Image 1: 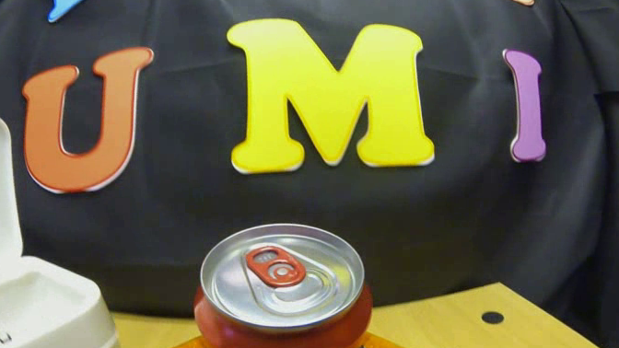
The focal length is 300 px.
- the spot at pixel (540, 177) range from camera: 55.2 centimeters
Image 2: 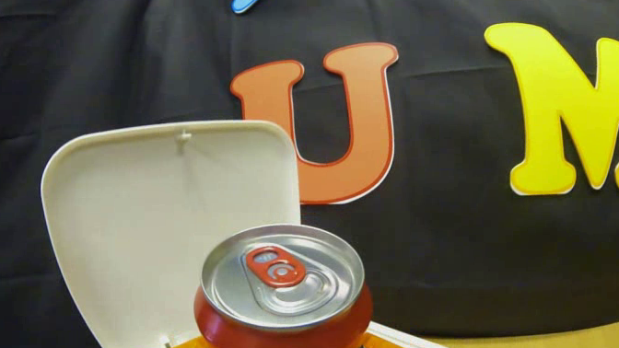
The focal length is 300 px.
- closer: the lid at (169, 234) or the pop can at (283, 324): The pop can
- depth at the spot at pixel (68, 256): 12.9 centimeters
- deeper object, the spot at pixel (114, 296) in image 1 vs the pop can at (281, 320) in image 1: The spot at pixel (114, 296) in image 1
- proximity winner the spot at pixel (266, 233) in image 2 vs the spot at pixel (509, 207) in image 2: The spot at pixel (266, 233) in image 2
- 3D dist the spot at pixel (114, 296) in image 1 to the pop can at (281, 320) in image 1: 60.1 centimeters
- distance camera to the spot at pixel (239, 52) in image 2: 56.6 centimeters
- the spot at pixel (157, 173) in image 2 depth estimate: 17.2 centimeters
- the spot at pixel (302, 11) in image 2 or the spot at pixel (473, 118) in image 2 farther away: The spot at pixel (302, 11) in image 2
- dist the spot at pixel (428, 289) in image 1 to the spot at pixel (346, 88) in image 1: 49.3 centimeters
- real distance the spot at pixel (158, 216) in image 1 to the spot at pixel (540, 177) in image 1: 82.7 centimeters
